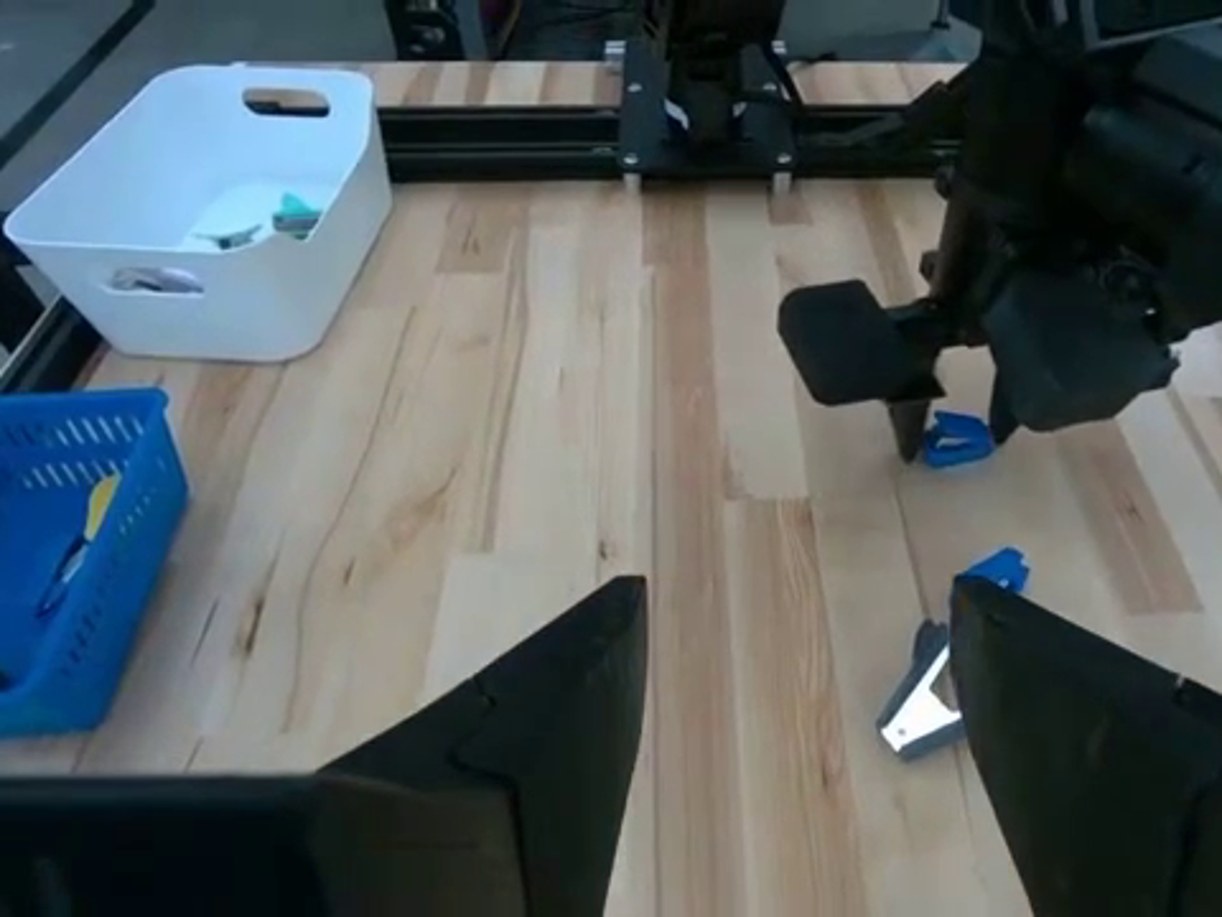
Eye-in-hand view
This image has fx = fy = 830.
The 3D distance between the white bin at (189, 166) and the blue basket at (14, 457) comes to 24.6 centimetres.
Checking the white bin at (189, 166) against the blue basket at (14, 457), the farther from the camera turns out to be the white bin.
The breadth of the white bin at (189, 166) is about 21.9 centimetres.
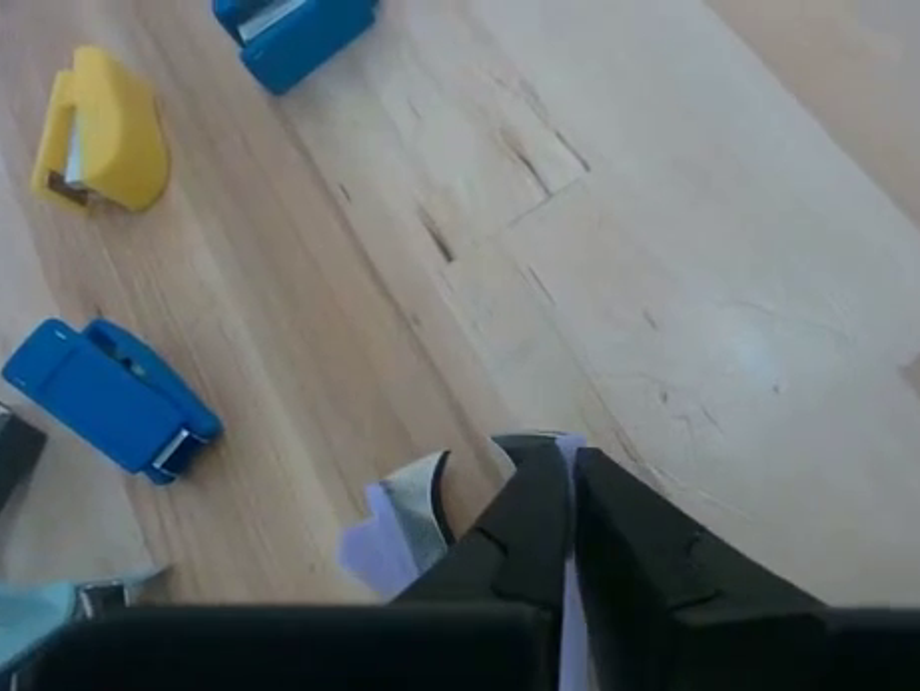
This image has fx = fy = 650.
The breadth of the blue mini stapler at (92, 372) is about 2.4 centimetres.
